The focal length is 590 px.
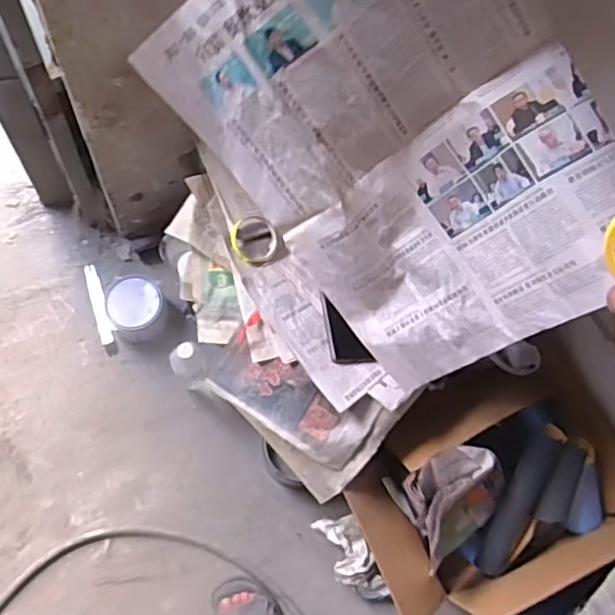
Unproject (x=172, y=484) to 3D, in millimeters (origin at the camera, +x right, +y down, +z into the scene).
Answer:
(-294, 382, 1286)

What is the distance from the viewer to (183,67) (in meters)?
0.617

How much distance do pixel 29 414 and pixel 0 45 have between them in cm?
78.4

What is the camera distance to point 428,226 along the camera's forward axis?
72.2 centimetres

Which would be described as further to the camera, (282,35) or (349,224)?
(349,224)

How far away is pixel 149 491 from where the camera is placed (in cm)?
128.2

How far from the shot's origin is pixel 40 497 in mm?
1263

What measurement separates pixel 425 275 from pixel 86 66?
2.091 ft

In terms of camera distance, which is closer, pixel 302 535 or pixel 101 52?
pixel 101 52

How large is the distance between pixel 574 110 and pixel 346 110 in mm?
239

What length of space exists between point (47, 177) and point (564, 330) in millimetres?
1183

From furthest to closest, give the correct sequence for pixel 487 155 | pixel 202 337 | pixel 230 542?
1. pixel 230 542
2. pixel 202 337
3. pixel 487 155

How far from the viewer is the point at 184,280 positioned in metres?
1.095

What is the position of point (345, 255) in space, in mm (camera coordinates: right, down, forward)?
(47, -64, 723)

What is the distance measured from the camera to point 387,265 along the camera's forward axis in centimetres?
73.7

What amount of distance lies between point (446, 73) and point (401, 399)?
0.542m

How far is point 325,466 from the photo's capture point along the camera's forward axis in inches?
40.38

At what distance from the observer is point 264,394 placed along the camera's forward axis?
3.297 ft

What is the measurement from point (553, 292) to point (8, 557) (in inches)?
46.31

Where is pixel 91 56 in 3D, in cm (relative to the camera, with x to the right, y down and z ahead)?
(-34.6, -40.2, 89.2)

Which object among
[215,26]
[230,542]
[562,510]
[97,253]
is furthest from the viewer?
[97,253]

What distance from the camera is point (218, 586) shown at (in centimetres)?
120.3
